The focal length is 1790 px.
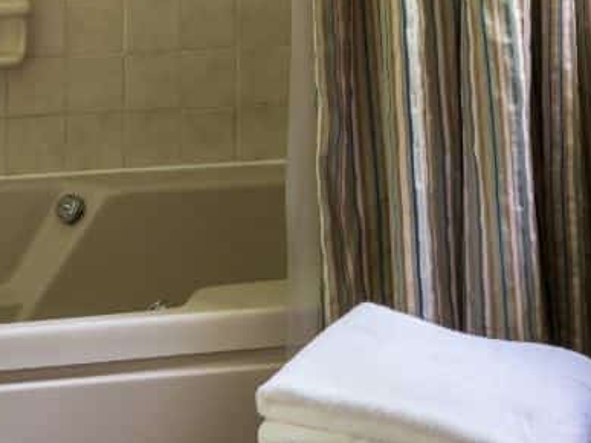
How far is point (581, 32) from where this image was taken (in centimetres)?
255

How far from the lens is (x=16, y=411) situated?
254 cm

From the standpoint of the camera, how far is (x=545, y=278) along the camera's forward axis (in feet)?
8.49

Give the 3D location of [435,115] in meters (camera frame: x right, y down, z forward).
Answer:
(0.20, -0.15, 2.53)

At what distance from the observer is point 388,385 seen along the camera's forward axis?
207 centimetres

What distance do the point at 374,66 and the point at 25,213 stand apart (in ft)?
3.70

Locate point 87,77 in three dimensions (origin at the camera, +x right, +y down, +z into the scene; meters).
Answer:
(-0.41, -0.29, 3.53)

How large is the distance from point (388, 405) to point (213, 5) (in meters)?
1.73

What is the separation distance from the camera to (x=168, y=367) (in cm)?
262

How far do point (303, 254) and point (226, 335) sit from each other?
6.5 inches

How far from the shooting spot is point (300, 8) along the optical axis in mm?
2556

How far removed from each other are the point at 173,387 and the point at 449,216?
471mm

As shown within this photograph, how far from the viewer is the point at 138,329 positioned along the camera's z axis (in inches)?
102

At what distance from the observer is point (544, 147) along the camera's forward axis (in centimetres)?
256

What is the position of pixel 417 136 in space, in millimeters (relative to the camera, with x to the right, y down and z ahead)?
(168, -118, 2486)

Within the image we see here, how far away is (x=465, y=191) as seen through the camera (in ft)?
8.26

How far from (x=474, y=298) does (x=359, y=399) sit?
1.66 ft

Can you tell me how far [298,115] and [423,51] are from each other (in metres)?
0.22
